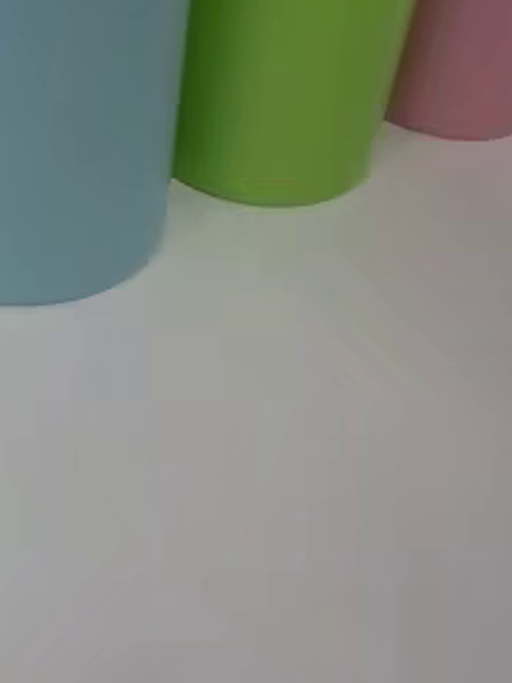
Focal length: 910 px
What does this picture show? The lower parts of a light blue, a green and a pink cylinder-like object standing on a pale surface.
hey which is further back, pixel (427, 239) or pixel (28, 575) pixel (427, 239)
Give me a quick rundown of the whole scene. Three smooth, rounded containers or cylinders stand in a diagonal row on a plain whitish surface: light blue at left, green in the middle, pink at upper right. Only their lower parts are in frame. The rest of the surface is empty, and the image is a bit soft.
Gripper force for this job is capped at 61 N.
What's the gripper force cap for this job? The gripper force is capped at 61 N.
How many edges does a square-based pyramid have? Eight edges
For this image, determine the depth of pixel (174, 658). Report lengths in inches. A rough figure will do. 13 inches
